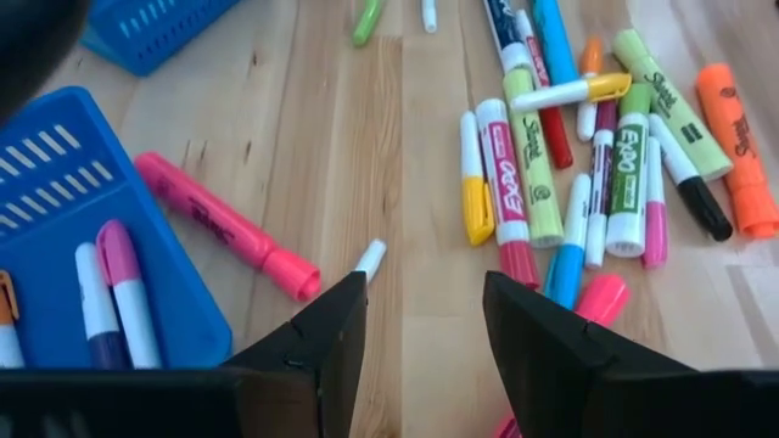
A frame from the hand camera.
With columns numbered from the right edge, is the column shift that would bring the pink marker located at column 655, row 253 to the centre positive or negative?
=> positive
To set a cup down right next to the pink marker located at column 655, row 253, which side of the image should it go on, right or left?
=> right
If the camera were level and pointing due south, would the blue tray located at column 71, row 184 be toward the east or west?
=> east
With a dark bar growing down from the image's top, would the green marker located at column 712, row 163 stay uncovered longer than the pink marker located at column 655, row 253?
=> no
